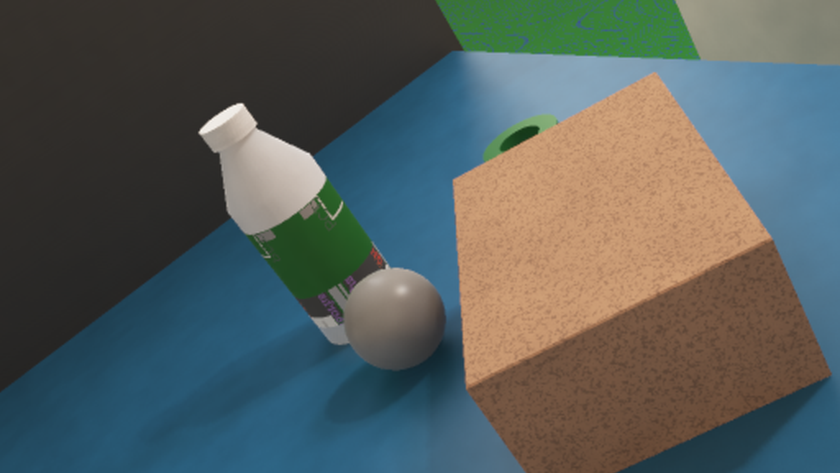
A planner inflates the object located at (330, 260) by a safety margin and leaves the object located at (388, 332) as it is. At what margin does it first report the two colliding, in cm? approximately 3.4 cm
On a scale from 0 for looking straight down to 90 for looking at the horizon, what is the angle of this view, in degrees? approximately 67°
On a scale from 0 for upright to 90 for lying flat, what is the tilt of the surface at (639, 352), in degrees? approximately 0°
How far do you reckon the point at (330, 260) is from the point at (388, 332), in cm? approximately 8.9 cm
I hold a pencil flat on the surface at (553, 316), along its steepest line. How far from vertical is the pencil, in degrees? approximately 90°
